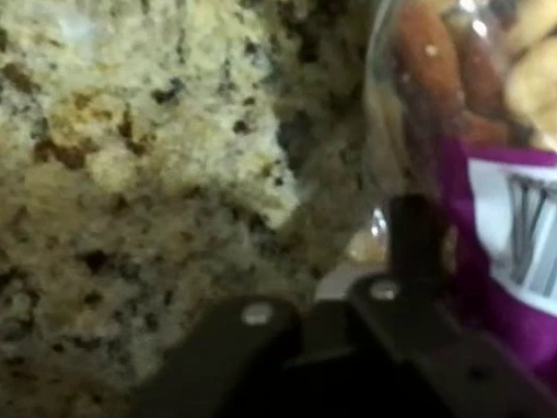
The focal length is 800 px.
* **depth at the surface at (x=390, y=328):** 4.5in
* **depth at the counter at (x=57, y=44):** 7.8in
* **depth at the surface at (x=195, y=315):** 8.7in
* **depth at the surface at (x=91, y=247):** 8.5in
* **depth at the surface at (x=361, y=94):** 7.6in
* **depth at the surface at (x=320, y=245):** 8.2in
